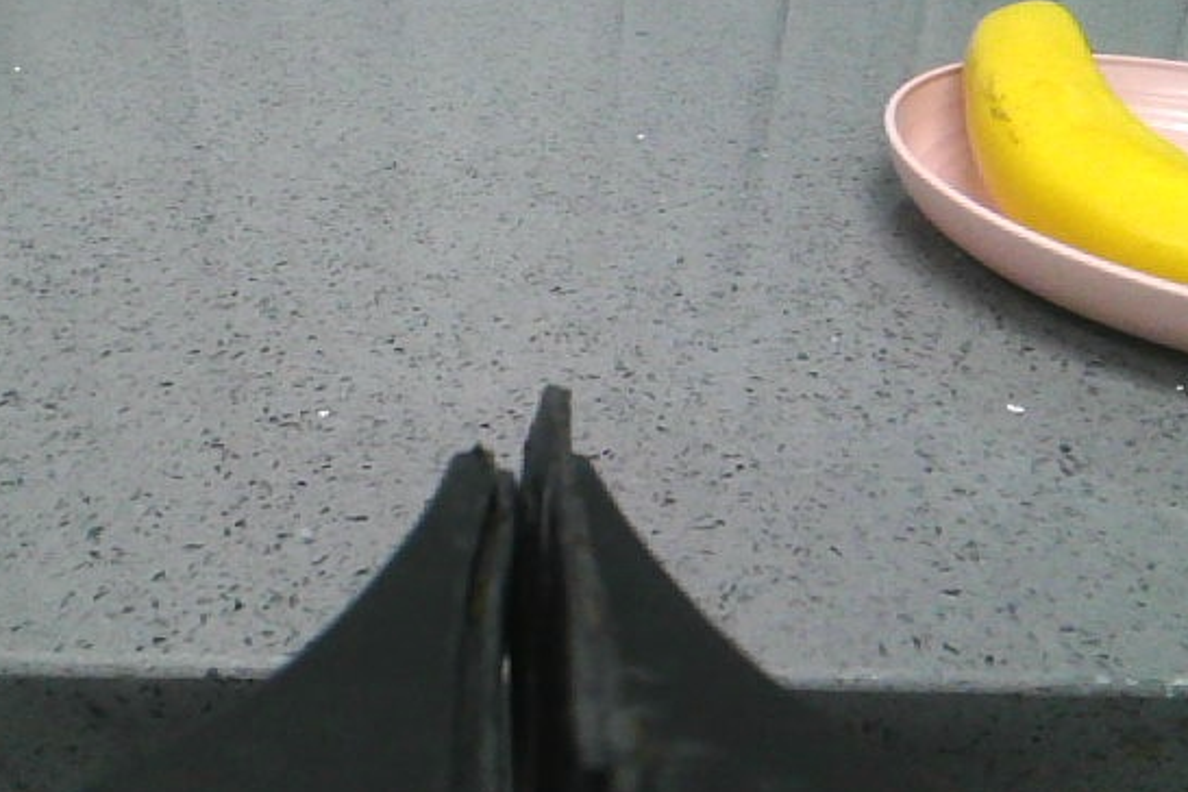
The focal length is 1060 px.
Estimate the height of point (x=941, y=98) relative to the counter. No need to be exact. 2 centimeters
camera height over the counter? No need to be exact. 15 centimeters
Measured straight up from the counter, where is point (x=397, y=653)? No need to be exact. 9 centimeters
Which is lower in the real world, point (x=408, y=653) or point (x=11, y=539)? point (x=11, y=539)
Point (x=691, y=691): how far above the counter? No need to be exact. 9 centimeters
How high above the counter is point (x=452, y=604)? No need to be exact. 8 centimeters
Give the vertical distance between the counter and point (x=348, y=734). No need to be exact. 9 centimeters
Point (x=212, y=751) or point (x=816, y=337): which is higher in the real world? point (x=212, y=751)
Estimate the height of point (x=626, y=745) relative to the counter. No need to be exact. 9 centimeters
